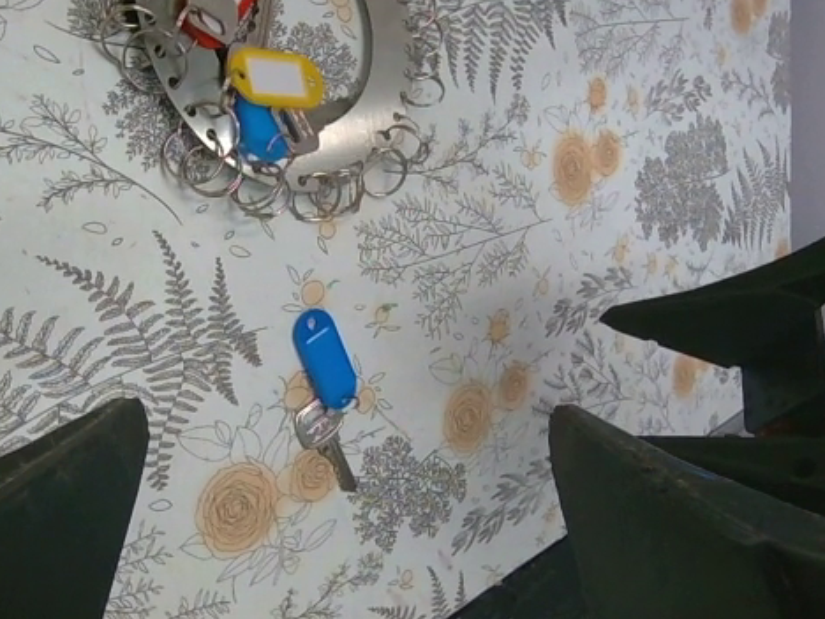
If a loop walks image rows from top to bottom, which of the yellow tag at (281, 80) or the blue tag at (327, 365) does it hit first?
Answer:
the yellow tag
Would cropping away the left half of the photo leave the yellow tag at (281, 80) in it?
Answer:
no
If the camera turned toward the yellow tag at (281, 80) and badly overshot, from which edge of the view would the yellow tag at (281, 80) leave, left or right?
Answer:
right
